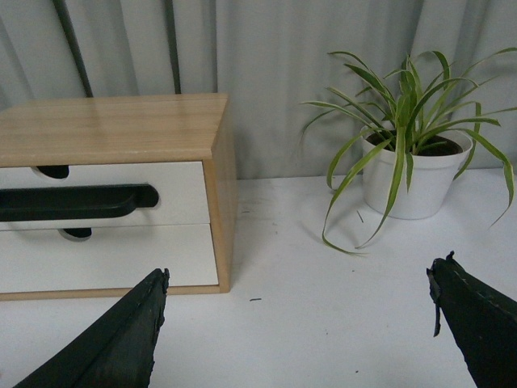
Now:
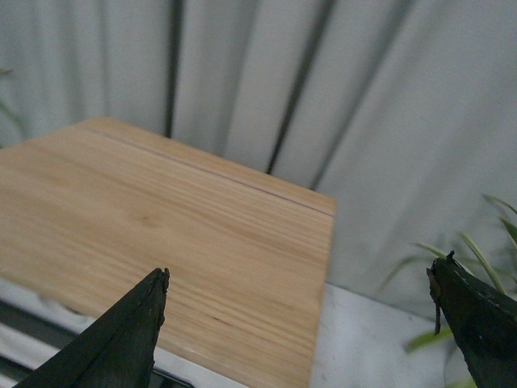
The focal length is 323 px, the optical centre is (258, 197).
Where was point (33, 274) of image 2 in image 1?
[20, 154]
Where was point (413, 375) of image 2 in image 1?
[340, 204]
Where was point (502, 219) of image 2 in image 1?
[348, 65]
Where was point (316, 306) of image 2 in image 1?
[215, 125]
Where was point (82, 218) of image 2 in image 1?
[41, 133]
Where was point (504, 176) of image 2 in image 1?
[333, 32]
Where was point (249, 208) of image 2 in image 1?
[162, 107]
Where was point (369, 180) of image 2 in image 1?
[251, 74]
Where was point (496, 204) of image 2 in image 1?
[339, 55]
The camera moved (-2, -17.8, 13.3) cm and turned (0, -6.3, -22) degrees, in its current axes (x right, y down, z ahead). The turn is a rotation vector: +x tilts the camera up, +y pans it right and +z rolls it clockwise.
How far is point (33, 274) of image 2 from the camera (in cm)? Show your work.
Same point in image 1: (20, 154)
Lens distortion: small
Corrected for the turn = (20, 154) rotated by (0, 6.3, 22) degrees = (100, 83)
Disparity in y = 83 - 274 = -191 px
Pixels from centre = 83 - 197 = -114 px
Depth = (focal length · move down - pixels from centre · move ahead) / disparity = (323 · (-17.8) - (-114) · 13.3) / (-191) = (-5749.4 - (-1516.2)) / (-191) = -4233.2 / (-191) = 22.2 cm
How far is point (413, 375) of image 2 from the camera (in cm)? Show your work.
Same point in image 1: (340, 204)
Lens distortion: small
Corrected for the turn = (340, 204) rotated by (0, 6.3, 22) degrees = (369, 242)
Disparity in y = 242 - 375 = -133 px
Pixels from centre = 242 - 197 = 45 px
Depth = (focal length · move down - pixels from centre · move ahead) / disparity = (323 · (-17.8) - 45 · 13.3) / (-133) = (-5749.4 - 598.5) / (-133) = -6347.9 / (-133) = 47.7 cm
